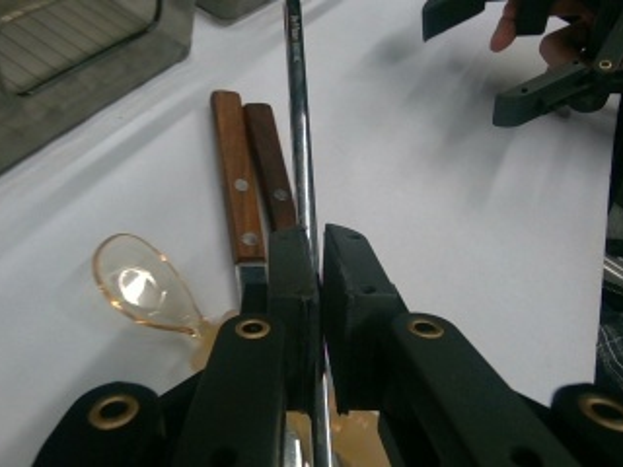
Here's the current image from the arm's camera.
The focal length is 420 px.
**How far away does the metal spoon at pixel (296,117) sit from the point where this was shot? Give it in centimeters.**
Measured from the camera, the metal spoon at pixel (296,117) is 17.4 cm away.

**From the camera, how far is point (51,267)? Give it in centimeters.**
The camera is separated from point (51,267) by 15.3 cm.

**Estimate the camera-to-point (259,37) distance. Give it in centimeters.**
The range from the camera to point (259,37) is 27.0 cm.

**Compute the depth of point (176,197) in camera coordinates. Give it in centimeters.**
Measured from the camera, point (176,197) is 18.7 cm away.

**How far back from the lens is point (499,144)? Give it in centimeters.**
The distance between the lens and point (499,144) is 28.9 cm.

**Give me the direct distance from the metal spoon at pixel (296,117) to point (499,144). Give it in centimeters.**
The actual distance between the metal spoon at pixel (296,117) and point (499,144) is close to 17.3 cm.

